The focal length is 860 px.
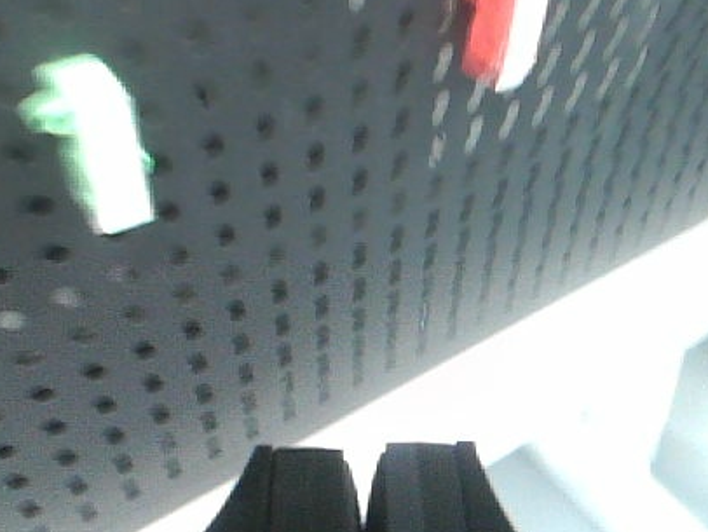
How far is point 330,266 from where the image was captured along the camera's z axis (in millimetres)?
295

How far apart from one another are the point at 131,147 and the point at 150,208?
3.6 cm

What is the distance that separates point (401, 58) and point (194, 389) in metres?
0.128

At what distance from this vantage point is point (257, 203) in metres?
0.260

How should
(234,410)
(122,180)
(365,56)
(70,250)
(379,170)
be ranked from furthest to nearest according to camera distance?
(234,410)
(379,170)
(365,56)
(70,250)
(122,180)

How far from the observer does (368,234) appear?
298 mm

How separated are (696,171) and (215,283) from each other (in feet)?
0.839

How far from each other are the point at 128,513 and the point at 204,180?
13.4 centimetres

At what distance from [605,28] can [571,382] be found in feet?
0.535

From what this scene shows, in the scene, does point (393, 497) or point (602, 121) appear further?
point (602, 121)

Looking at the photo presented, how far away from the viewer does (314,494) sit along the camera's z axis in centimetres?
9.4

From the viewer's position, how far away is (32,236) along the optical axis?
0.224 metres

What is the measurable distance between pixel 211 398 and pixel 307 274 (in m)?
0.055

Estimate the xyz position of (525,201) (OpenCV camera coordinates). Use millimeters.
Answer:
(69, -26, 347)

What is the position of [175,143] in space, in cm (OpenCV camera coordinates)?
(-4.8, -3.3, 23.3)

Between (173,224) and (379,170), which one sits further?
(379,170)

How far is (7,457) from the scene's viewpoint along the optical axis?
10.25 inches

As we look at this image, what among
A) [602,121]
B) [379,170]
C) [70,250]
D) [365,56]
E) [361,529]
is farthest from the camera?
[602,121]

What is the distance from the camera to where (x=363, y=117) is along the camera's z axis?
0.876ft

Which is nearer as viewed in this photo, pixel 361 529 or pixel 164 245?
pixel 361 529

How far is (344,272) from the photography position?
11.85 inches

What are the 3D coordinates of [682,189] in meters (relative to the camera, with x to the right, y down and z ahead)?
(0.157, -0.037, 0.412)

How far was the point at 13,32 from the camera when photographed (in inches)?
7.64
